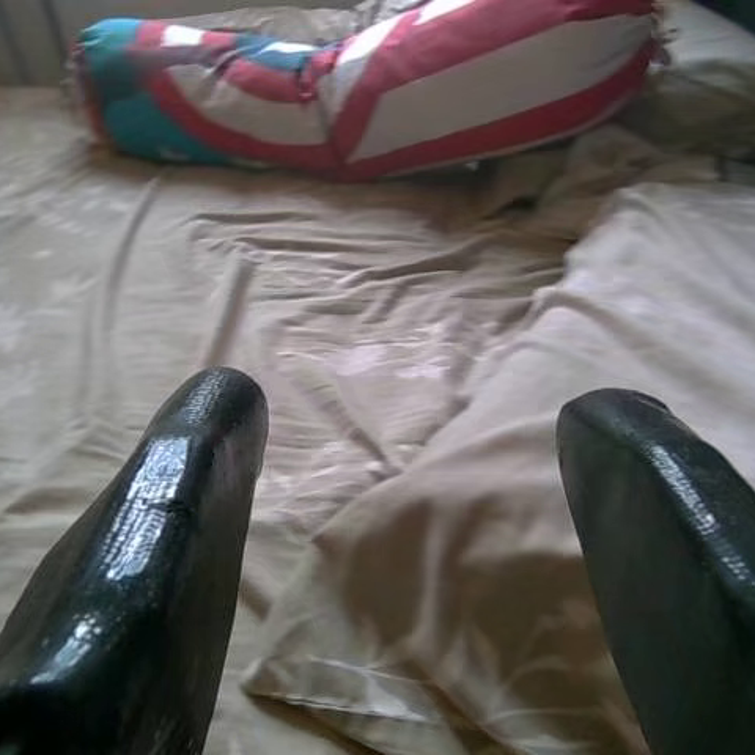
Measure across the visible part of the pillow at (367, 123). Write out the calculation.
True span ≈ 17.6 cm
Endpoints: (362, 31), (371, 177)
Span in the image = sqrt((371 - 362)^2 + (177 - 31)^2) = 146 px
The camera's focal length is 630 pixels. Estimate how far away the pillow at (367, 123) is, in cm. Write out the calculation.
Depth = focal length * true span / span in the image = 630 * 17.6 / 146 = 75.9 cm
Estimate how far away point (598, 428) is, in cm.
9.0
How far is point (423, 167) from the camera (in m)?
0.80
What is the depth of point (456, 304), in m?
0.62
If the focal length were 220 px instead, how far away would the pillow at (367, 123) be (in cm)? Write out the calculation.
Depth = focal length * true span / span in the image = 220 * 17.6 / 146 = 26.5 cm
